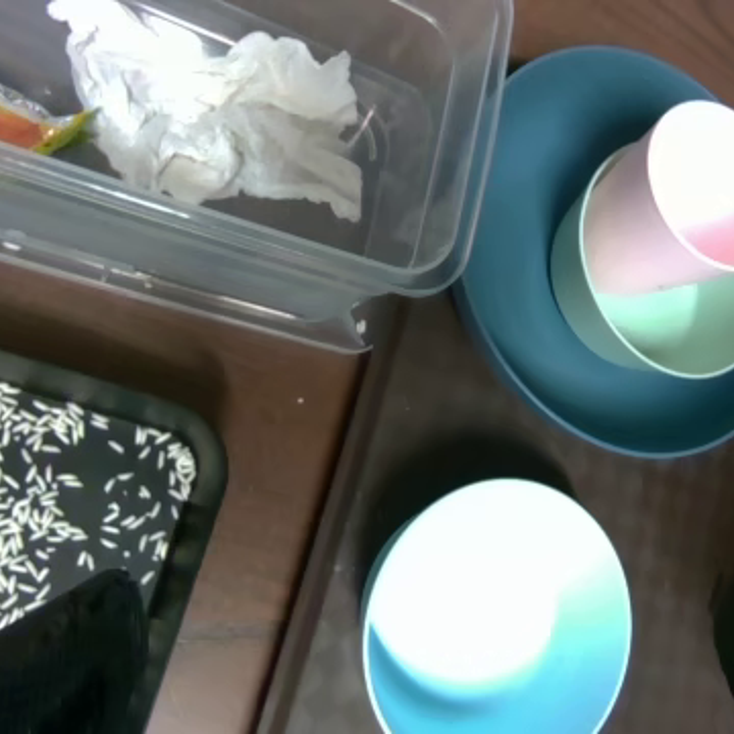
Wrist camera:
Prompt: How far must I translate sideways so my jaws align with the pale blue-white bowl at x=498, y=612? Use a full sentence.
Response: The side-to-side move that centers the gripper on the pale blue-white bowl at x=498, y=612 is 3.4 centimeters to the right.

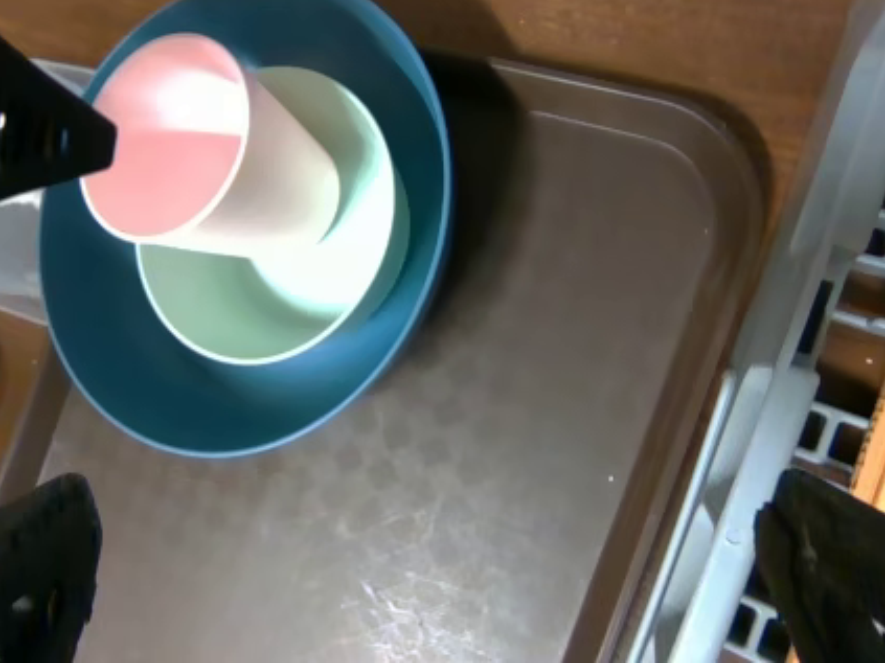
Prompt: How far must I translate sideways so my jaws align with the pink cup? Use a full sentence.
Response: The side-to-side move that centers the gripper on the pink cup is 7.0 centimeters to the left.

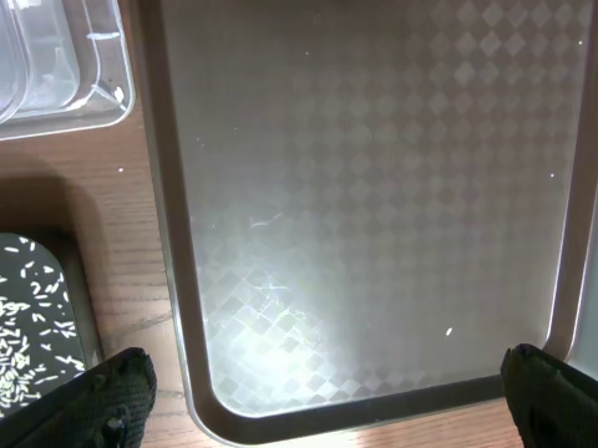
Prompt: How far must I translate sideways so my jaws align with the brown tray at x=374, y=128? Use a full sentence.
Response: The side-to-side move that centers the gripper on the brown tray is 3.1 centimeters to the right.

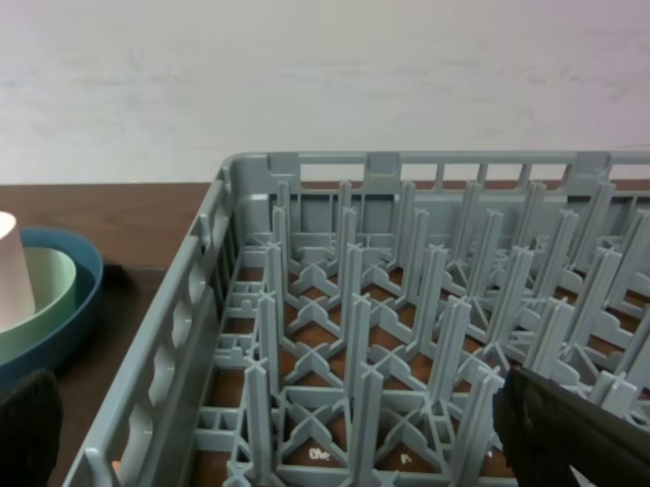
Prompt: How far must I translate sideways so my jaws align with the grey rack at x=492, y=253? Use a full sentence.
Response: The side-to-side move that centers the gripper on the grey rack is 17.3 centimeters to the right.

